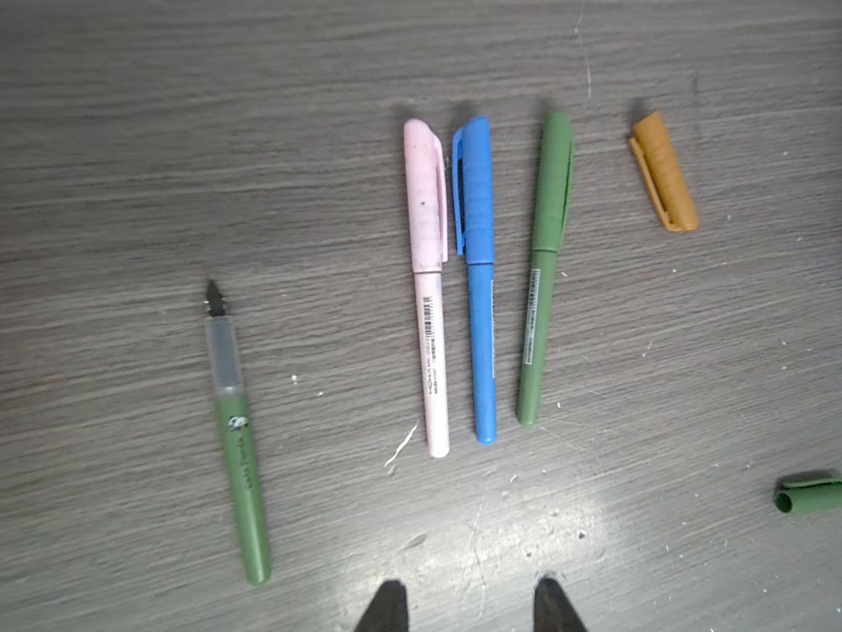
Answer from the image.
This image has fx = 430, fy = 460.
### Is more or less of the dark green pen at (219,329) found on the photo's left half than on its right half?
More

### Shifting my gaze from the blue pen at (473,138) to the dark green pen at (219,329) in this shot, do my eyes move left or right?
Left

